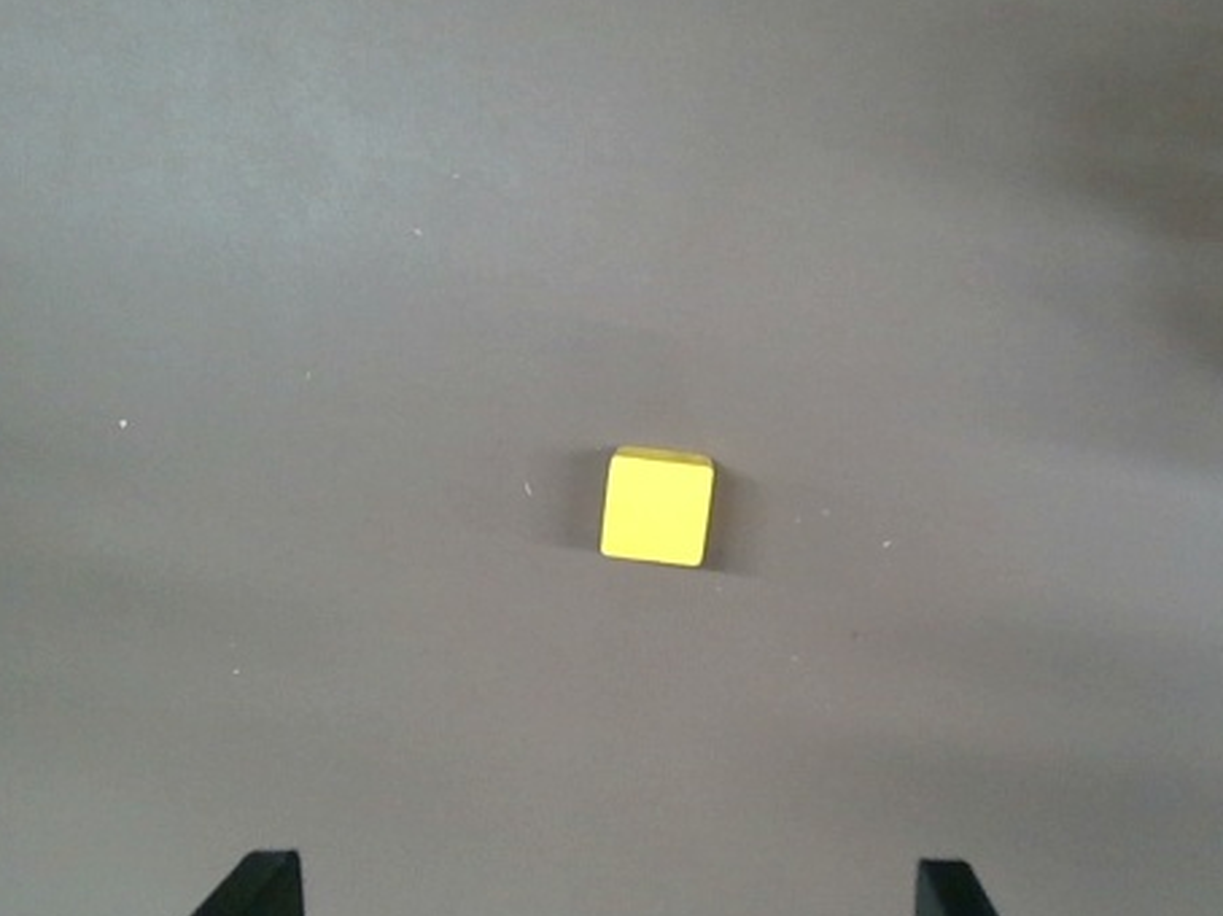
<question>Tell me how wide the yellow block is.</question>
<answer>Close to 4.9 centimeters.</answer>
